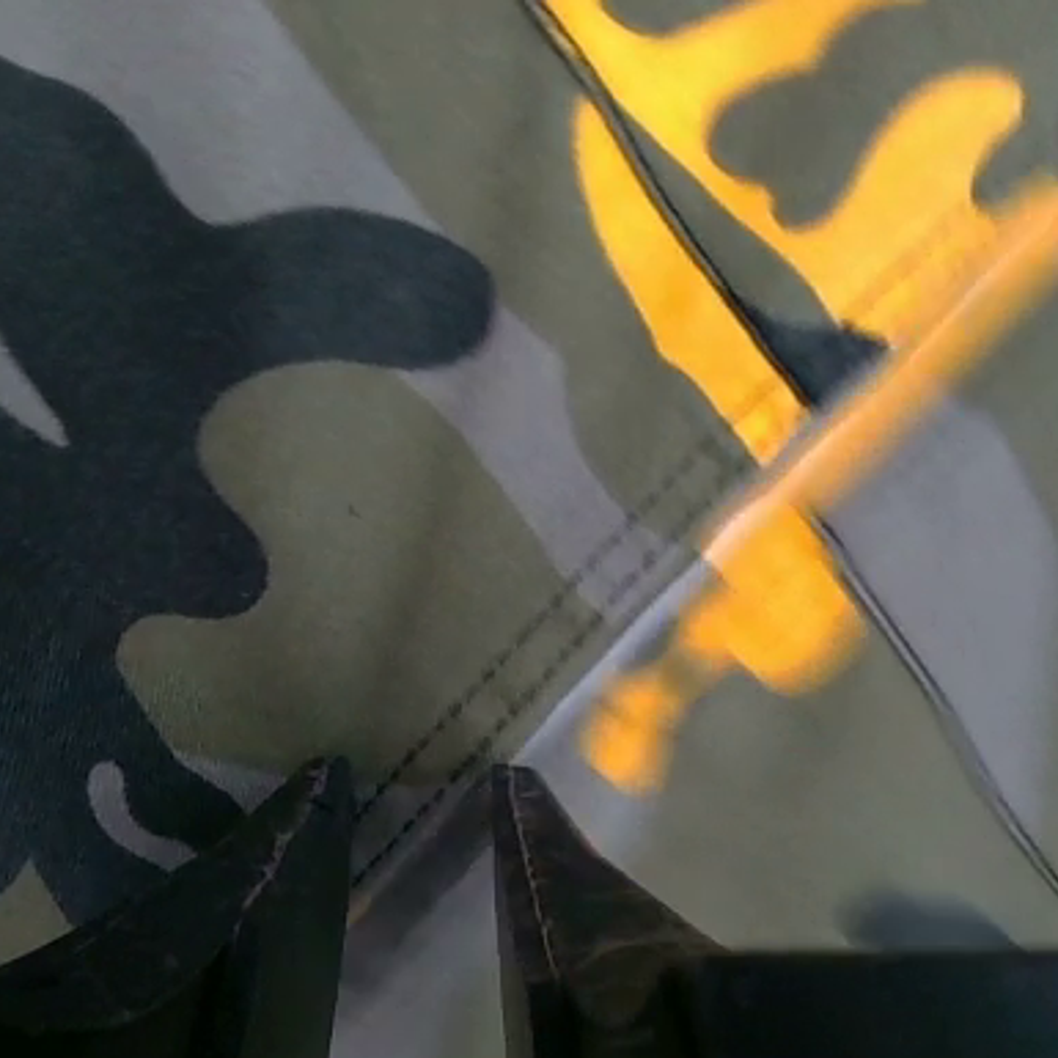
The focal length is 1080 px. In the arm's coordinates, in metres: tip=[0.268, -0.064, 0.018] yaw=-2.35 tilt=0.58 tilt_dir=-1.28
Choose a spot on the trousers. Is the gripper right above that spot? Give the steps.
Trousers: at (155, 413)
Spot straight below the gripper: (415, 780)
Error right in the image: about -0.029 m
Error up in the image: about 0.053 m
Image right, in the arm's axes = (cos(yaw), sin(yaw)) = (cos(-2.35), sin(-2.35)) = (-0.703, -0.711)
Image up, in the arm's axes = (-sin(yaw), cos(yaw)) = (0.711, -0.703)
Move = error right * image right + error up * image up = -0.029 * (-0.703, -0.711) + 0.053 * (0.711, -0.703) = (0.058, -0.017) m
New position = tip + move = (0.268, -0.064) + (0.058, -0.017) = (0.326, -0.081) m
Length of the move = sqrt(0.058^2 + (-0.017)^2) = 0.060 m
Lined up (within 0.02 m)? 0.060 >= 0.02, so no
